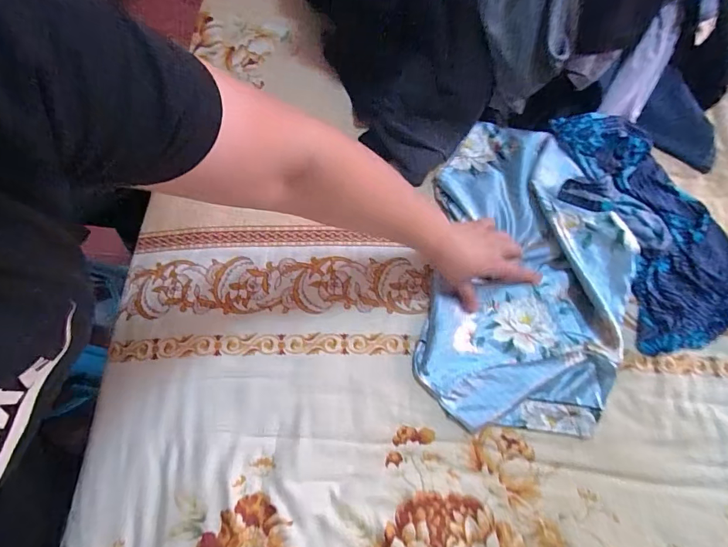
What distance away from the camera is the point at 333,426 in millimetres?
486

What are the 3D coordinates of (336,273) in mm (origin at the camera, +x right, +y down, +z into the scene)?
(-36, 0, 531)

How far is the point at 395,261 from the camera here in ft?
1.777

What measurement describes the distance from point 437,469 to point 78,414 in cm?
45.4

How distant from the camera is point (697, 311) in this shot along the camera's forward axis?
0.518 metres

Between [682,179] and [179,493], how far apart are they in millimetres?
780

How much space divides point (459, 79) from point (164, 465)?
0.601 m

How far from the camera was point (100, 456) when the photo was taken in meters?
0.457

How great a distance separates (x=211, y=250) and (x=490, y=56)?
438 mm

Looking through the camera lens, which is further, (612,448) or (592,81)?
(592,81)

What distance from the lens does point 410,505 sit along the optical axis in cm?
46.6

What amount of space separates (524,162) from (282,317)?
1.296ft

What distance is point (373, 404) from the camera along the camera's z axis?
0.495 metres

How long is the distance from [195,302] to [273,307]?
9.7cm

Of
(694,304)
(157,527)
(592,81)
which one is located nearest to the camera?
(157,527)

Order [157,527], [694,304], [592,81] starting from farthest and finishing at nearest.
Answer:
[592,81], [694,304], [157,527]

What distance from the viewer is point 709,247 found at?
54.2 centimetres

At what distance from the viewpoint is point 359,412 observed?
491 mm

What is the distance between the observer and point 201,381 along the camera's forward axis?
486 mm

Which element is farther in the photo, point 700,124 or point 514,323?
point 700,124

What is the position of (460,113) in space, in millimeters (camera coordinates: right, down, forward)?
(137, -226, 589)

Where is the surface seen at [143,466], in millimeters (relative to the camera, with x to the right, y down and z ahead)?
(-241, 212, 455)
